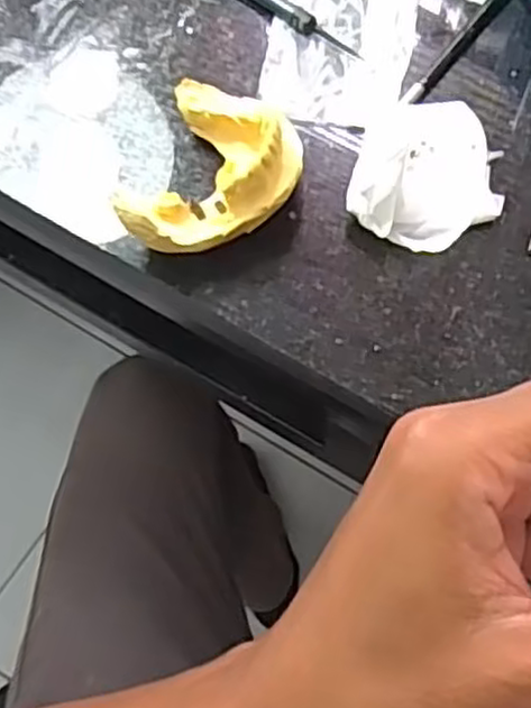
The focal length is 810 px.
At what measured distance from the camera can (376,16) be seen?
0.380 metres

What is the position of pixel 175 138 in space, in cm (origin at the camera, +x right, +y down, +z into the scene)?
(-3.9, -9.6, 36.5)

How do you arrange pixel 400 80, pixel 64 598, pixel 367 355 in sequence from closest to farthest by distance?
pixel 367 355 → pixel 400 80 → pixel 64 598

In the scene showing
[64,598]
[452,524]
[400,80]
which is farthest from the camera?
[64,598]

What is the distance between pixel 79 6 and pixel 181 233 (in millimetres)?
149

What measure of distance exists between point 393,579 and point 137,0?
0.316 m

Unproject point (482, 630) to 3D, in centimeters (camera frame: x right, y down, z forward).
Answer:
(4.7, 6.0, 17.5)

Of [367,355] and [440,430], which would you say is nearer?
[440,430]

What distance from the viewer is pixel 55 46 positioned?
38.4 centimetres

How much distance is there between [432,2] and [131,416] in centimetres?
38.0

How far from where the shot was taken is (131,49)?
381 millimetres

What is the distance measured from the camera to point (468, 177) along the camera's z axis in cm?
33.8

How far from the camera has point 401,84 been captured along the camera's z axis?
0.363 metres

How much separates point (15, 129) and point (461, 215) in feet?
0.645

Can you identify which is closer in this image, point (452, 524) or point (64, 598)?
point (452, 524)

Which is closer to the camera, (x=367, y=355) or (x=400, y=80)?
(x=367, y=355)

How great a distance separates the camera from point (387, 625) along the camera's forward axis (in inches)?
7.02

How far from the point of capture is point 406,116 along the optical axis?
13.81 inches

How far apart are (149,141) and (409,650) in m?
0.258

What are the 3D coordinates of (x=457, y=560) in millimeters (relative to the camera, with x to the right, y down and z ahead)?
(42, 45, 176)

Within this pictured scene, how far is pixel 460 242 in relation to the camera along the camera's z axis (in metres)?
0.335

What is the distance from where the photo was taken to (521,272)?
0.330m

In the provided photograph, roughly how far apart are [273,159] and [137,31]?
0.117 meters
